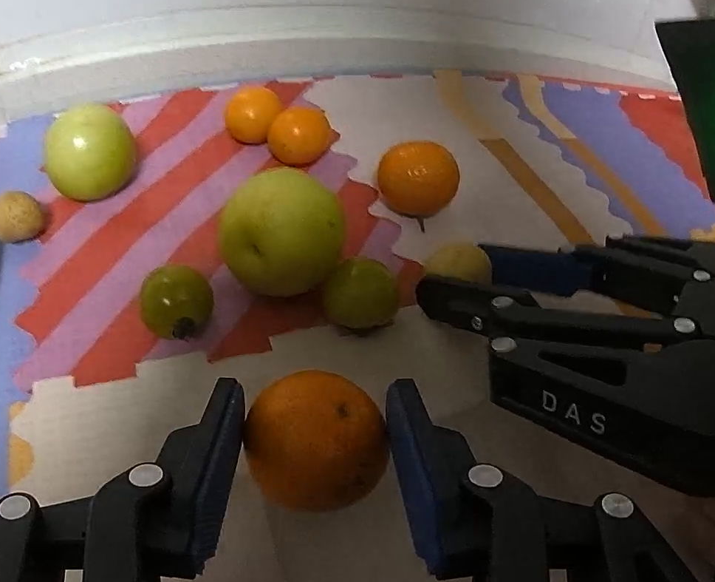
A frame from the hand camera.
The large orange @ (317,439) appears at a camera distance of 10cm.
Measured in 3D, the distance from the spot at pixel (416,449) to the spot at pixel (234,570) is 8cm.
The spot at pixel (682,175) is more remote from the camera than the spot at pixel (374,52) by 6cm.
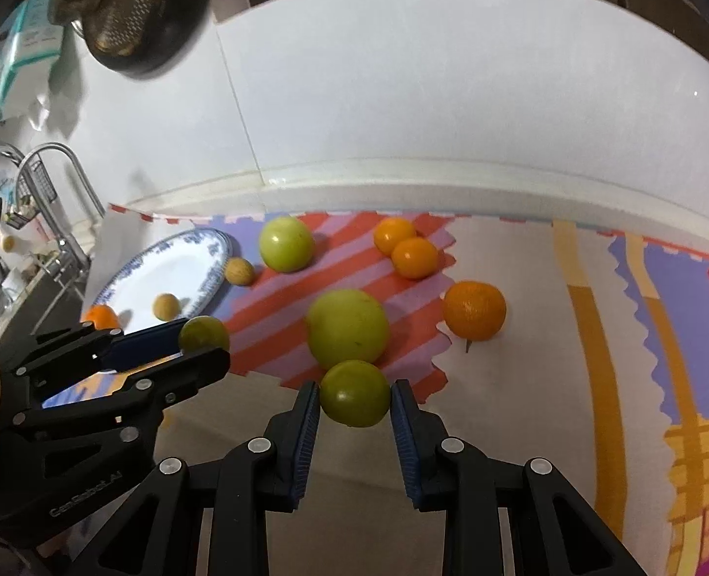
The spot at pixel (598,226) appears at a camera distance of 22cm.
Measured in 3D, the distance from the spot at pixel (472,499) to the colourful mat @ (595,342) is 18cm.
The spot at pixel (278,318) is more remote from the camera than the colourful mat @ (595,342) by 7cm.
